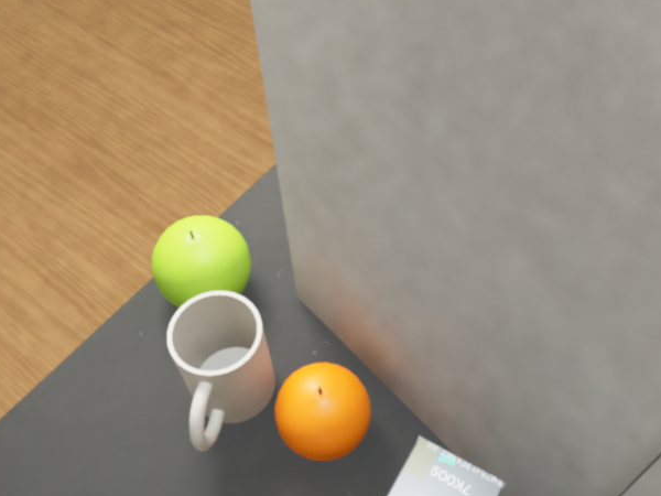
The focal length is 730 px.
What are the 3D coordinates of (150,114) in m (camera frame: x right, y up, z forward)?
(-0.446, 0.332, 1.825)

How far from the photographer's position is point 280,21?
1.203 ft

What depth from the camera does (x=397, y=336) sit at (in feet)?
1.624

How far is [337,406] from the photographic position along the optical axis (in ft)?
1.651

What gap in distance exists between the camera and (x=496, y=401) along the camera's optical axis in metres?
0.430

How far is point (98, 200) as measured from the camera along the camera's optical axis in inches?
66.04

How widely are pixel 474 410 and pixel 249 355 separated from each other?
0.503ft

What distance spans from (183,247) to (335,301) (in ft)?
0.413

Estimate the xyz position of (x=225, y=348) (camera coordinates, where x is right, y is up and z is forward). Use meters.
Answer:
(-0.085, -0.082, 0.596)

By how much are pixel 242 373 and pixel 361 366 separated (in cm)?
11.8

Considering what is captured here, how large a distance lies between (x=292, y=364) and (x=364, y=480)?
109mm

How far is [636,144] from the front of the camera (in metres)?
0.231

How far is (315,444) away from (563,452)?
174 millimetres

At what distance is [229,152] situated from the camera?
1.742 meters

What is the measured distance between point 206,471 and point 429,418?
0.169 metres

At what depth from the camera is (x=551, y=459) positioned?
1.365ft

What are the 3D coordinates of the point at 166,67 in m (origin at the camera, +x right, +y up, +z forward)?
(-0.426, 0.469, 1.918)

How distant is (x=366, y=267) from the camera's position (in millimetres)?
466
